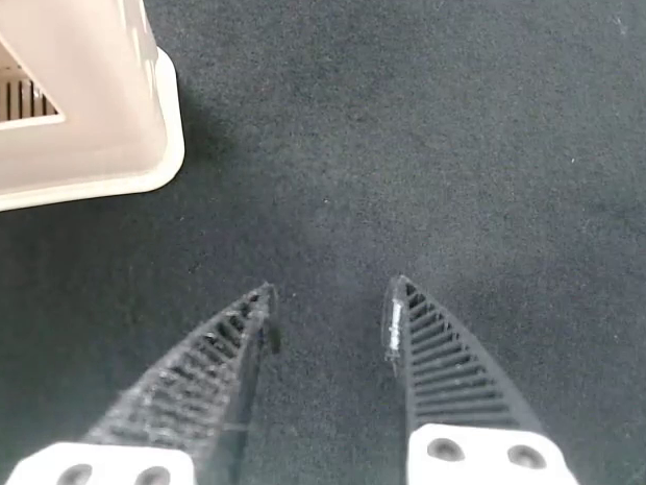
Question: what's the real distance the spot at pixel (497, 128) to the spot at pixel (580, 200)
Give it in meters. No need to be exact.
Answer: 0.05 m.

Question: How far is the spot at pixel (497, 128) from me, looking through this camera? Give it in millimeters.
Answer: 207 mm.

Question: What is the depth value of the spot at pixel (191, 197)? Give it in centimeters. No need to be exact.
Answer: 19 cm.

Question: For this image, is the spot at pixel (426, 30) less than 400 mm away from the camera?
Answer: Yes.

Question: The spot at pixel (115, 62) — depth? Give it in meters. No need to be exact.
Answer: 0.13 m.

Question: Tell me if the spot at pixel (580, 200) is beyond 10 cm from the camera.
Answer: Yes.

